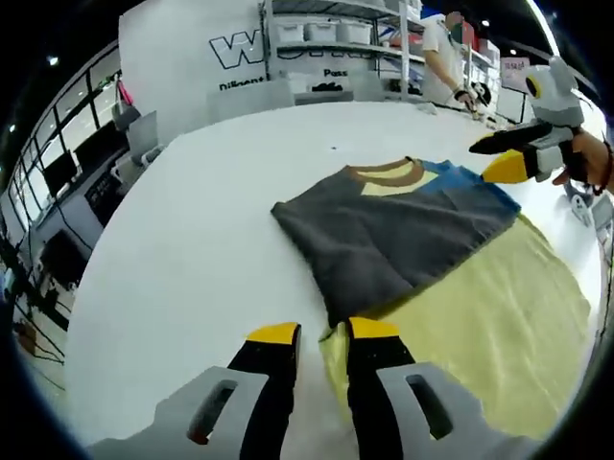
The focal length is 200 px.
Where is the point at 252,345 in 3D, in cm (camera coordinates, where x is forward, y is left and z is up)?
(7.7, 2.6, -5.1)

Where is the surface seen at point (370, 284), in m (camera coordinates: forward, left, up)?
(0.142, -0.043, -0.039)

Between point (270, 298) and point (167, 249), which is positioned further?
point (167, 249)

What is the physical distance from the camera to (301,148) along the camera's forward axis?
36.9 centimetres

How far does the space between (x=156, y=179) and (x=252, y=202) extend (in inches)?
12.43

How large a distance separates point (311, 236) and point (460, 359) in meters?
0.165

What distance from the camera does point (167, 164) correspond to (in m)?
0.424

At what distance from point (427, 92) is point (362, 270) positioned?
5.506ft

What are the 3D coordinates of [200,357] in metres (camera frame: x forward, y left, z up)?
(0.112, 0.082, -0.094)

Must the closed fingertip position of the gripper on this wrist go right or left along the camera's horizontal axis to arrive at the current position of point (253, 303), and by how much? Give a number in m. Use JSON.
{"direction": "left", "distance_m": 0.043}

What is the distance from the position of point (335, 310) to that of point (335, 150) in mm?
295

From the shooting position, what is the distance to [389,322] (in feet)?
0.411

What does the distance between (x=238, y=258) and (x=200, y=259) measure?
1.73 inches

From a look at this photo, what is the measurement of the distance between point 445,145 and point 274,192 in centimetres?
43.0

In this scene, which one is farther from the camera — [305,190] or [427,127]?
[427,127]

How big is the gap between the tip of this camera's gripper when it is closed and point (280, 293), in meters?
0.036

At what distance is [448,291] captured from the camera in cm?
13.4

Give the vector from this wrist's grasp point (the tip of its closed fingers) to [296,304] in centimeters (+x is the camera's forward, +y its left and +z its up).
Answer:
(2.1, 0.9, -0.5)

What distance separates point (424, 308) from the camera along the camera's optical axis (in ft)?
0.419

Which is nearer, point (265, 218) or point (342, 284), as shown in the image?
point (342, 284)

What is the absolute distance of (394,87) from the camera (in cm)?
223.2

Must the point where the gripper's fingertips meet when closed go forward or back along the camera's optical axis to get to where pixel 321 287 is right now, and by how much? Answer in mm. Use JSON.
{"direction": "forward", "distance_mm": 26}

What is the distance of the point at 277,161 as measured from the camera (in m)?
0.331

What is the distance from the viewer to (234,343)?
0.401 feet

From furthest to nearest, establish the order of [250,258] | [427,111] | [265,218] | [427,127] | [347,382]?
[427,111] → [427,127] → [265,218] → [250,258] → [347,382]

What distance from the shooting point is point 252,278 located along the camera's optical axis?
0.539 ft

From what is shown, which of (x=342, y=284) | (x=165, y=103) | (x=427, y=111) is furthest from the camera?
(x=165, y=103)
